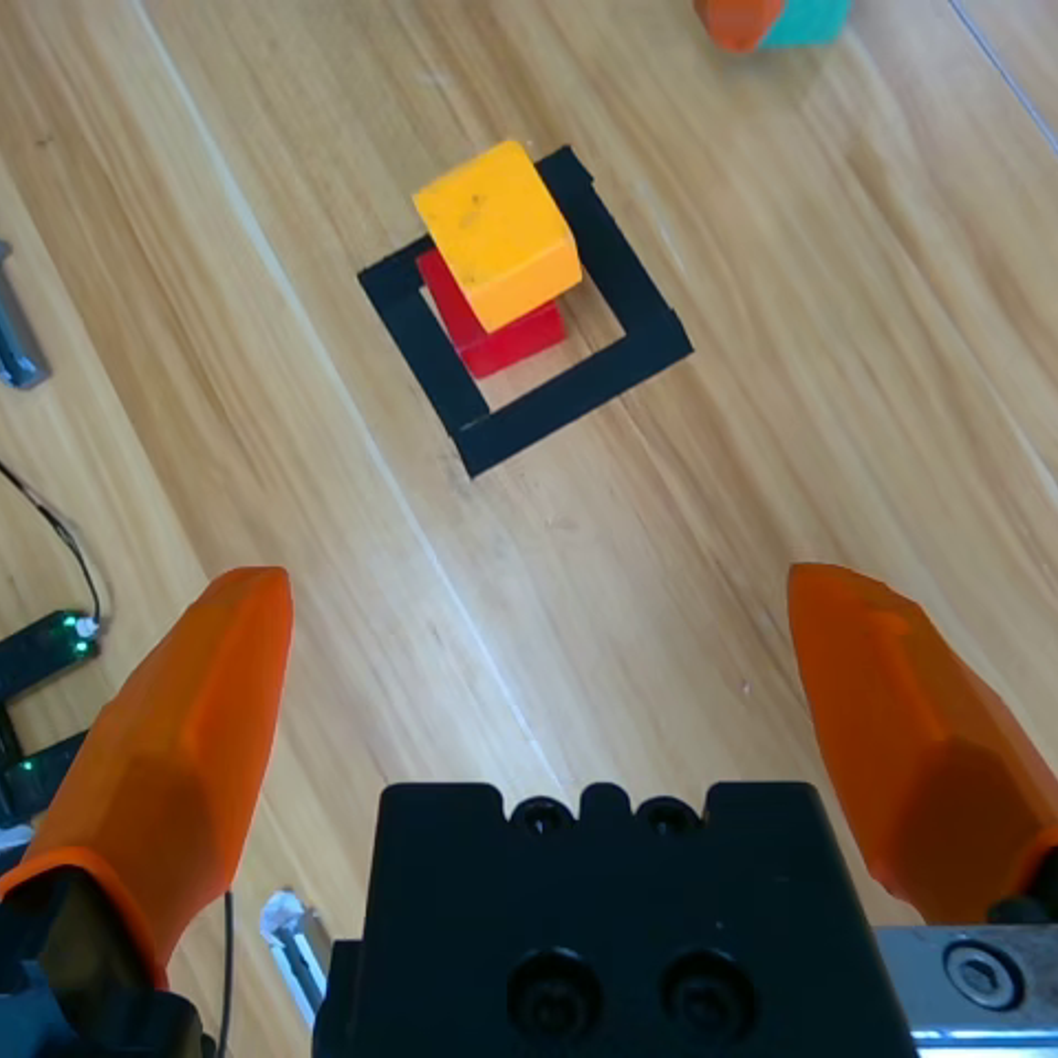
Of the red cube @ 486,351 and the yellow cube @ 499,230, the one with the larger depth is the red cube.
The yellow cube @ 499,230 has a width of 4 cm.
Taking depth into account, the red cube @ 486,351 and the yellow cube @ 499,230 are 7 cm apart.
